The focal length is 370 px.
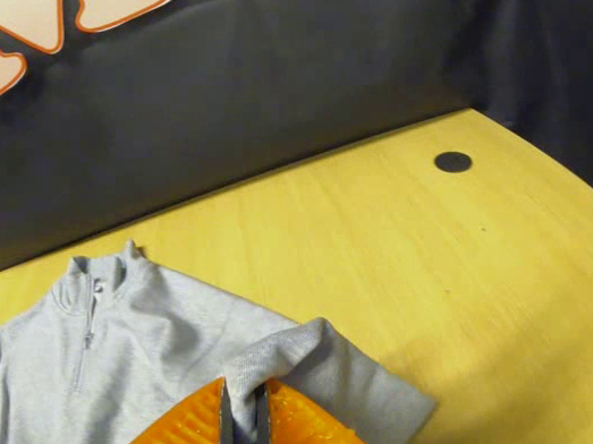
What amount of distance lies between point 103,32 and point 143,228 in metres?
0.366

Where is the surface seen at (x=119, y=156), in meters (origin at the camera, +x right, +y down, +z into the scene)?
(-0.275, -0.119, 0.515)

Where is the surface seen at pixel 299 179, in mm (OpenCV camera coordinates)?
(6, -72, 543)

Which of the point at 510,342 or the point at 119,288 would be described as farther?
the point at 119,288

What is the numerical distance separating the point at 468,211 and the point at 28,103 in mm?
641

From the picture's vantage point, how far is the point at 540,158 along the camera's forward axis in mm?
427

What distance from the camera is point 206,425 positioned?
10.0 centimetres

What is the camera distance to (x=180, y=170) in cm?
55.0

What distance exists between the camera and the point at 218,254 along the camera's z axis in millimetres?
464

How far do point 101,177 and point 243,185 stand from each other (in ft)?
0.775

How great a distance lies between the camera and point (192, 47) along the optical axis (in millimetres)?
438

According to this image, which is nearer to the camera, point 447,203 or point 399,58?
point 447,203

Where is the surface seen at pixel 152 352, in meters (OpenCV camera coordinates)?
(-0.141, 0.150, 0.322)

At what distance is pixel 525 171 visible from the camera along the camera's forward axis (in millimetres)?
417

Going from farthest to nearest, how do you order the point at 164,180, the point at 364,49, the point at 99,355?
the point at 164,180 > the point at 364,49 > the point at 99,355

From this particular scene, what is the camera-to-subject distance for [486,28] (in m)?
0.485

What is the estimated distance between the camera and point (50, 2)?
13.18 inches

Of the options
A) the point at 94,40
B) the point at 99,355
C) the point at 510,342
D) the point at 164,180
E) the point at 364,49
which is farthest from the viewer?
the point at 164,180

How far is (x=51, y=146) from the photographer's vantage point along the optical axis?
0.479m

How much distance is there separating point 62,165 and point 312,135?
1.352 feet

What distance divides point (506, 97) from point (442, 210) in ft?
1.205

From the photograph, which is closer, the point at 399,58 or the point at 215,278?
the point at 215,278

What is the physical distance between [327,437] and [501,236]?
1.125 ft
